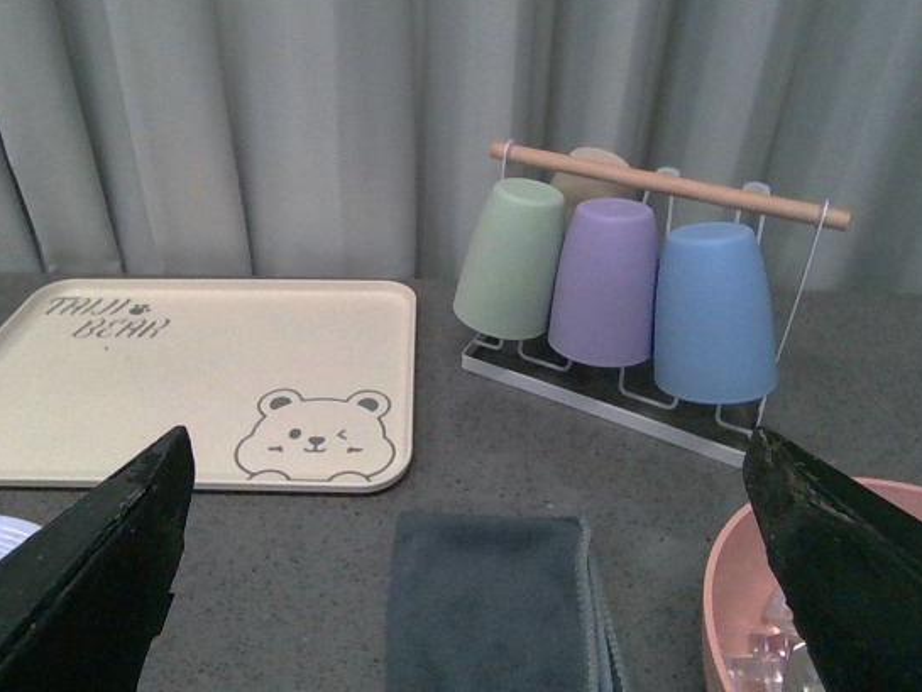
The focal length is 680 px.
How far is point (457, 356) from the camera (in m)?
0.592
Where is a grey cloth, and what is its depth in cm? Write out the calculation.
Location: (496, 598)
Edge pixels: (389, 602), (603, 602)
Size in pixels = 603 - 389 = 214 px
Real size: about 11.8 cm
Distance = focal length * real size / size in pixels = 680 * 11.8 / 214 = 37.5 cm
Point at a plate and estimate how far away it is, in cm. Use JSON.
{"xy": [283, 374], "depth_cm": 56.8}
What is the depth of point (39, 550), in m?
0.072
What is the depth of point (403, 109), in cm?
63.3
